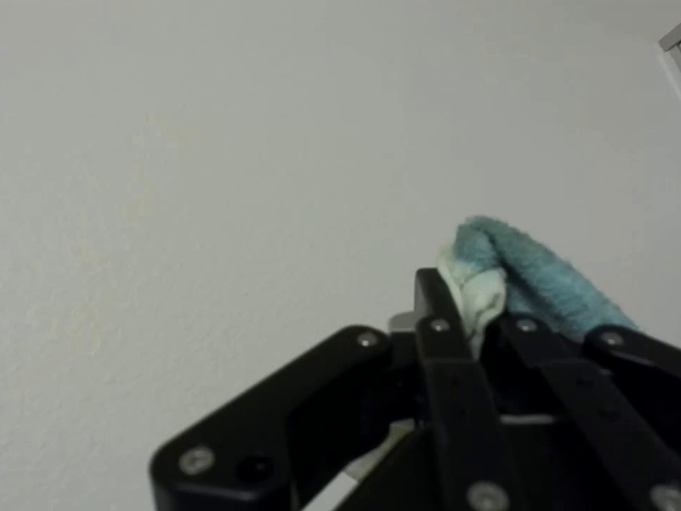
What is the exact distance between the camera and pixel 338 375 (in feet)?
0.364

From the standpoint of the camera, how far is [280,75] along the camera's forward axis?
2.078 ft

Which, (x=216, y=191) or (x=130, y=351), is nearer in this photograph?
(x=130, y=351)

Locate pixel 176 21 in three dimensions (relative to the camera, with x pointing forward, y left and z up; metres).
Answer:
(0.602, 0.185, 0.266)

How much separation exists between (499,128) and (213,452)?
0.750 metres

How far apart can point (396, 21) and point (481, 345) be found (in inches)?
28.03

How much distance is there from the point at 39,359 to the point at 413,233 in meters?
0.401

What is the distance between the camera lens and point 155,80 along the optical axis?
1.856ft

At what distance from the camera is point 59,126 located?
509mm

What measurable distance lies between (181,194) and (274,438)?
472 mm

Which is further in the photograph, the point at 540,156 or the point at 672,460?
the point at 540,156

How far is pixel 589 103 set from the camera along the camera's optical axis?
2.862 feet

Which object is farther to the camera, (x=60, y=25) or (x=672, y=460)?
(x=60, y=25)

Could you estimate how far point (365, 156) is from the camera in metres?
0.639

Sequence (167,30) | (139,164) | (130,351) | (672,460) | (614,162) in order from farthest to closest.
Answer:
(614,162) > (167,30) > (139,164) > (130,351) > (672,460)

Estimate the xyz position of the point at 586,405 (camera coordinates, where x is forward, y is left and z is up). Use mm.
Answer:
(91, -44, -27)

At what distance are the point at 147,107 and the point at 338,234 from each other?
0.240 meters

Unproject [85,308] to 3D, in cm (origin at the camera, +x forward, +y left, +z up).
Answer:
(46.1, 22.0, -4.6)

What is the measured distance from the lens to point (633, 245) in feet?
2.564

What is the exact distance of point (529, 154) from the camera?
2.507 ft

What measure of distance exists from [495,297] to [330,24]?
0.642m

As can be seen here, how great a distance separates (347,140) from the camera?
2.092ft

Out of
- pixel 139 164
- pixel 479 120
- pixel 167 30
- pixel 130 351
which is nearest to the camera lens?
pixel 130 351
